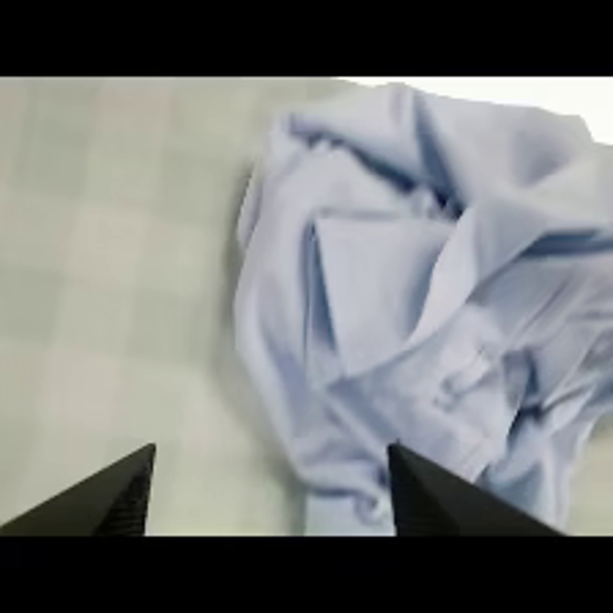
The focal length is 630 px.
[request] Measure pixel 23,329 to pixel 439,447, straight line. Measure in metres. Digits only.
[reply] 0.24
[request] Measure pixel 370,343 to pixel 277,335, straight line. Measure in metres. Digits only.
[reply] 0.05
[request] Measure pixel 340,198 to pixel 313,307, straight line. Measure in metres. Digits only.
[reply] 0.07
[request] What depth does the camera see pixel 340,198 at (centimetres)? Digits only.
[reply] 38
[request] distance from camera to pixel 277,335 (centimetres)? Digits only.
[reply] 36
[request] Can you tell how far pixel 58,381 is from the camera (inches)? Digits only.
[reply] 14
